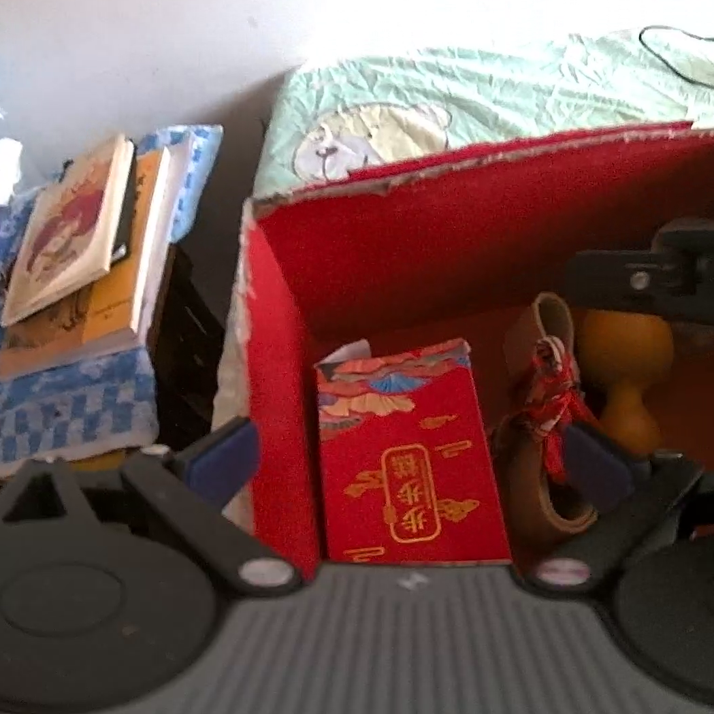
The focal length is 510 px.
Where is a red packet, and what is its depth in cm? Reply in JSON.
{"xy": [407, 465], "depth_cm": 23.2}
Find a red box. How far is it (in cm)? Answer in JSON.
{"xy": [403, 256], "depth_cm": 27.6}
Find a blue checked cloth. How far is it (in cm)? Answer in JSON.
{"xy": [96, 406], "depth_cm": 33.6}
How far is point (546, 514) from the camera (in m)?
0.215
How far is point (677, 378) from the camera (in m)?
0.287
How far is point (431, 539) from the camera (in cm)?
21.1
